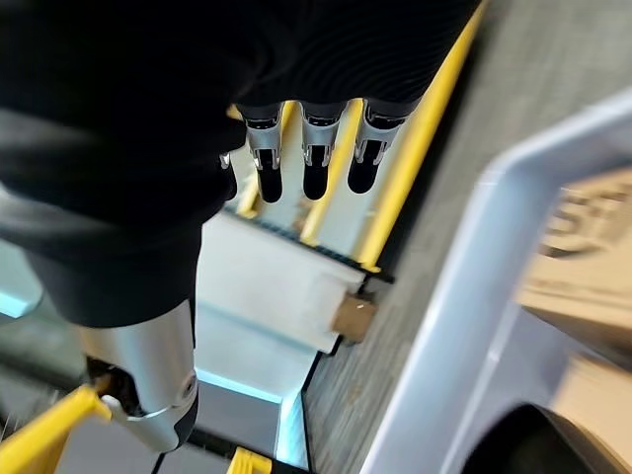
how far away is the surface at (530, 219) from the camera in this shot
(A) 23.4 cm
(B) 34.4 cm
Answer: B
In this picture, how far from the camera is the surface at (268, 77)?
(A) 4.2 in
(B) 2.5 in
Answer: B
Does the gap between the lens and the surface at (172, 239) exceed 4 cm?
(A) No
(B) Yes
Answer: B
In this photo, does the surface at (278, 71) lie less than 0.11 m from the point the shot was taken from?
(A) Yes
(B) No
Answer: A
